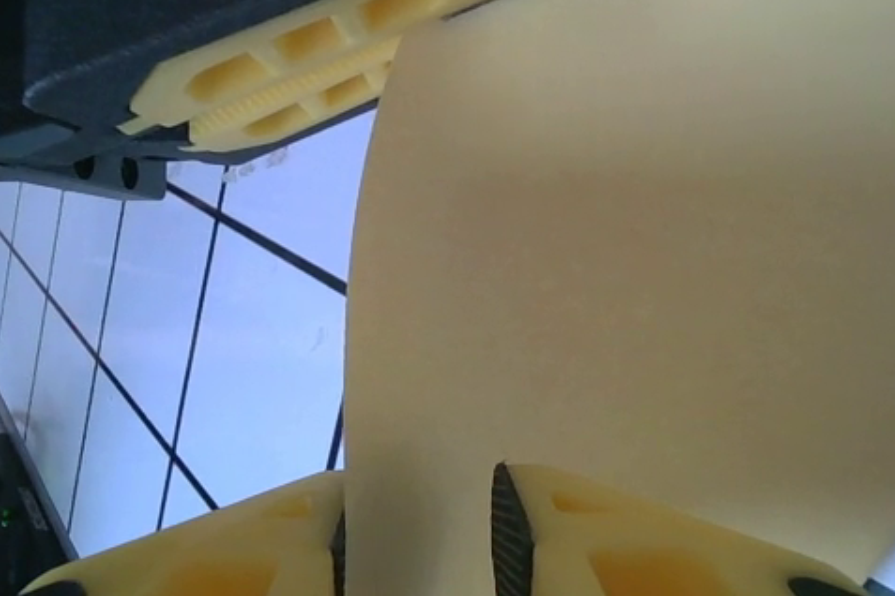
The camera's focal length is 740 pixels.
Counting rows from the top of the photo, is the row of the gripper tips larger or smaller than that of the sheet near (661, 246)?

Larger.

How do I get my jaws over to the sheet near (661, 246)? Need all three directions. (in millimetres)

Right by 44 mm, up by 8 mm, forward by 55 mm.

